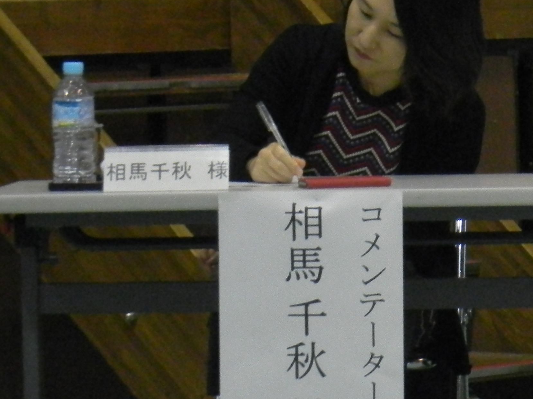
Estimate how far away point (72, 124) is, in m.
8.046
